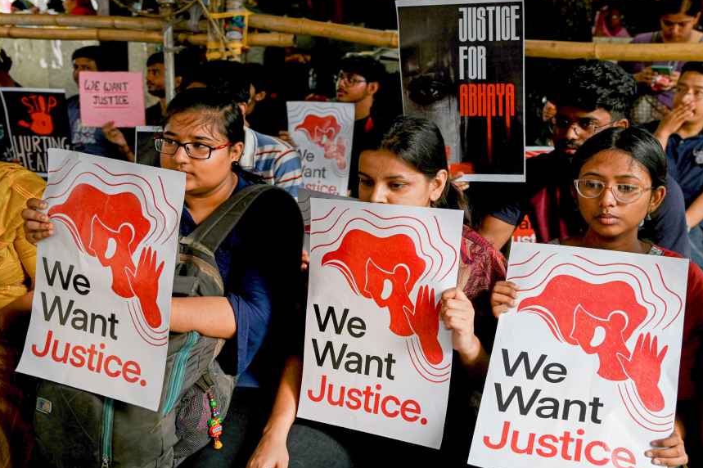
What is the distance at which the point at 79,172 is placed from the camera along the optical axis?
1648mm

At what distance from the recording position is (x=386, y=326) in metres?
1.51

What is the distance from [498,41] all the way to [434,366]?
4.10 ft

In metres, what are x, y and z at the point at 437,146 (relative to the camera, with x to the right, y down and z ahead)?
(0.24, -0.25, 1.83)

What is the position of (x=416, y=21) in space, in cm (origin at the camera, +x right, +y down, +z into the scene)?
(23, -75, 229)

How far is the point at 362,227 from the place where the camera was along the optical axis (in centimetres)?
152

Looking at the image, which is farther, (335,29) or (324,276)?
(335,29)

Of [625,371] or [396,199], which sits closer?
[625,371]

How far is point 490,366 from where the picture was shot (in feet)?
4.60

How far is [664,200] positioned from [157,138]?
163 cm

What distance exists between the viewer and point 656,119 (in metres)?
3.93

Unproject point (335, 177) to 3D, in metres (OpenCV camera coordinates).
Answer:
(-0.09, -0.32, 3.72)

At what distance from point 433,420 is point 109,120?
9.28 feet

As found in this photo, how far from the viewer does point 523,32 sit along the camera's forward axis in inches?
86.0

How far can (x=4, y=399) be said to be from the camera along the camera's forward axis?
1.87 meters

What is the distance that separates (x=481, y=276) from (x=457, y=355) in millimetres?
210

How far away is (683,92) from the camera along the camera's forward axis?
3.32m

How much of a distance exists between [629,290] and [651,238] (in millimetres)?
960

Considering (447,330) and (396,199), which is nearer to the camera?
(447,330)

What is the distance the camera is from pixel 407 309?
1.49 m

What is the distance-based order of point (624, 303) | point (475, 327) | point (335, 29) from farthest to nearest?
point (335, 29) → point (475, 327) → point (624, 303)

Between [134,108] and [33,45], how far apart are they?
14.9ft

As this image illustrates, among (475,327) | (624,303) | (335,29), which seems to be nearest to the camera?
(624,303)
